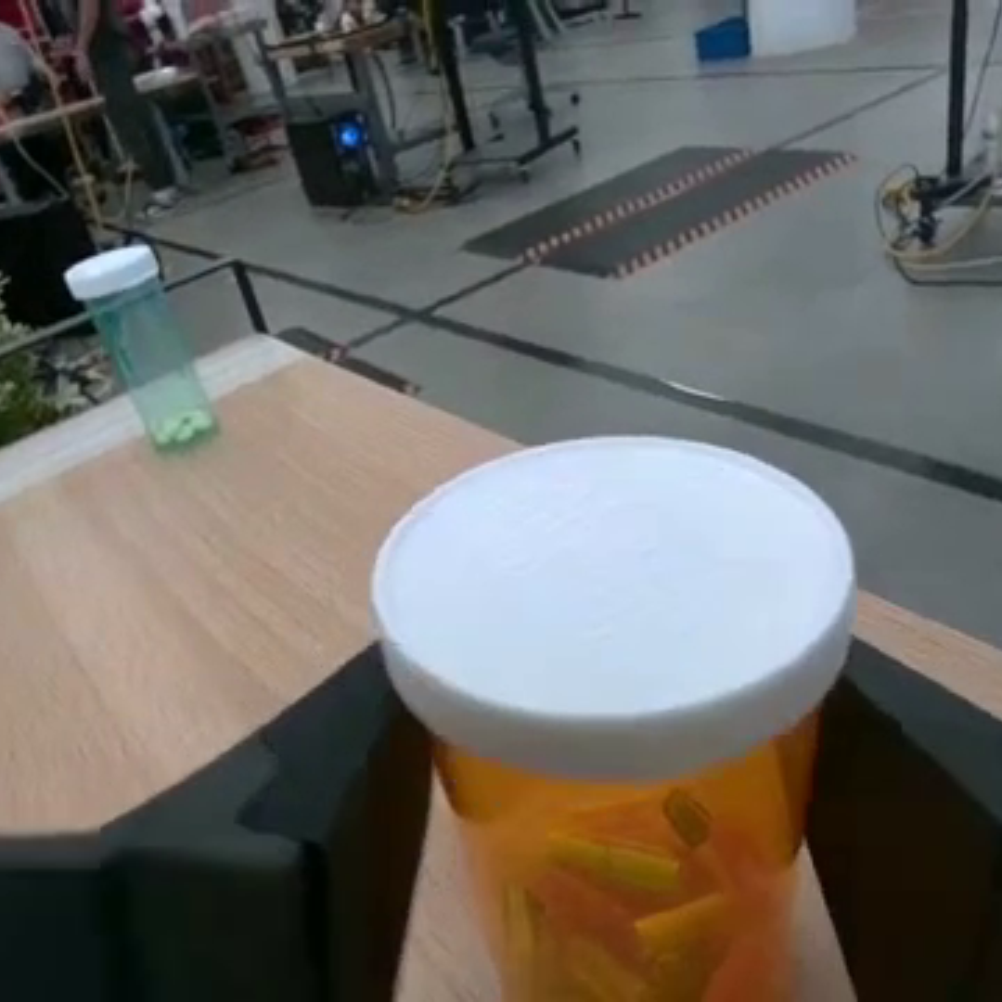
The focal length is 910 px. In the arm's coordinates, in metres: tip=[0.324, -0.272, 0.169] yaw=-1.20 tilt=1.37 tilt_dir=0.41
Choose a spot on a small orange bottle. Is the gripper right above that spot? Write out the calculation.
Small orange bottle: pixel (616, 580)
Going straight down, the gripper lands at: (604, 668)
Offset right in the picture ≈ 0.003 m
Offset up in the picture ≈ -0.017 m, ignoring height (the point only appears above the landing spot because of the viewpoint)
Picture right, in the arm's axes = (cos(yaw), sin(yaw)) = (cos(-1.20), sin(-1.20)) = (0.362, -0.932)
Picture up, in the arm's axes = (-sin(yaw), cos(yaw)) = (0.932, 0.362)
Move = offset right × picture right + offset up × picture up = 0.003 × (0.362, -0.932) + (-0.017) × (0.932, 0.362) = (-0.015, -0.009) m
Target = tip + move = (0.324, -0.272) + (-0.015, -0.009) = (0.309, -0.281) m
Distance to move = √((-0.015)² + (-0.009)²) = 0.017 m
Lined up (within 0.02 m)? 0.017 < 0.02, so yes
